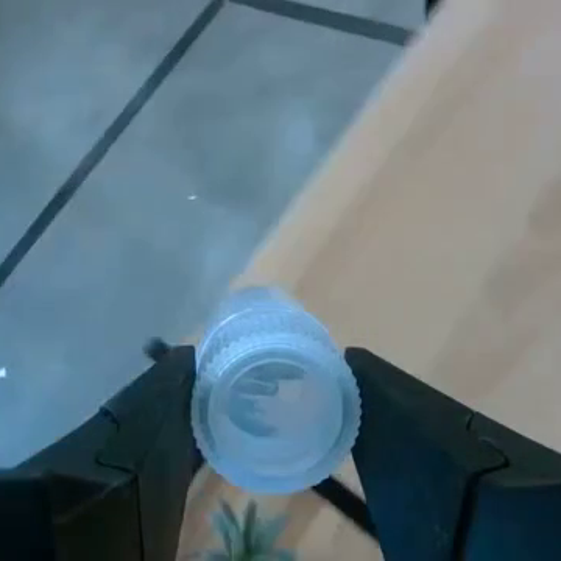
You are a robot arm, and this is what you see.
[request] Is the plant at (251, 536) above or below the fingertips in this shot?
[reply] Below
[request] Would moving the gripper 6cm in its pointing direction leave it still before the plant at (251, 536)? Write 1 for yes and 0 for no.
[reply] 1
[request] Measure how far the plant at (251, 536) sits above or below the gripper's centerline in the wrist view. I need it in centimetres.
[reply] Down by 19.9cm
